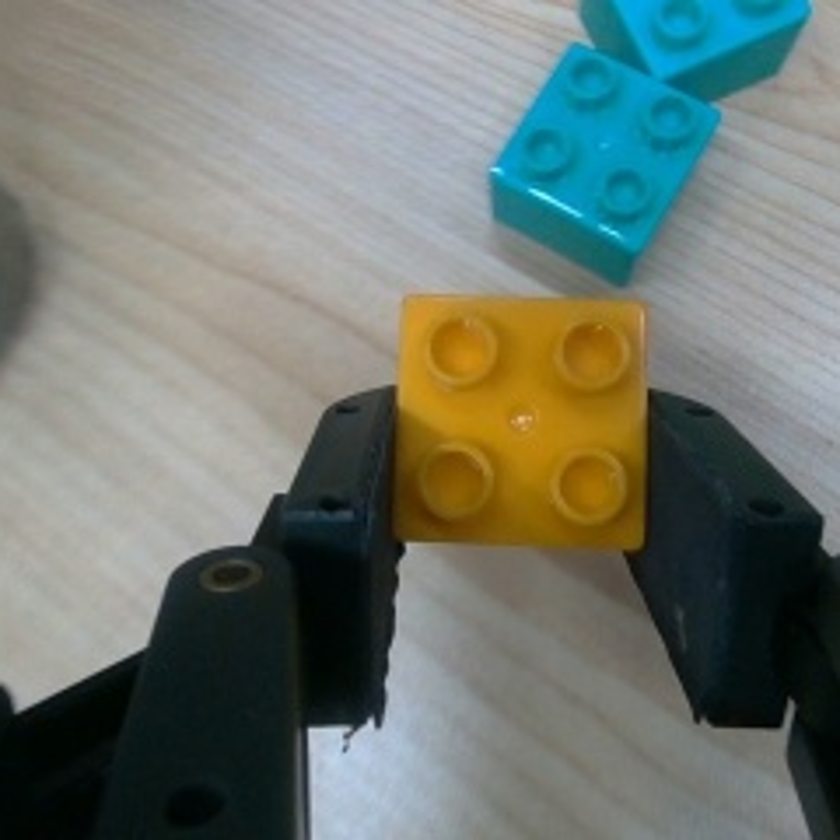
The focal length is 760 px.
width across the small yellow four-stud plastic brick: 0.03 m.
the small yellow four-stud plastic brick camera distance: 0.10 m.
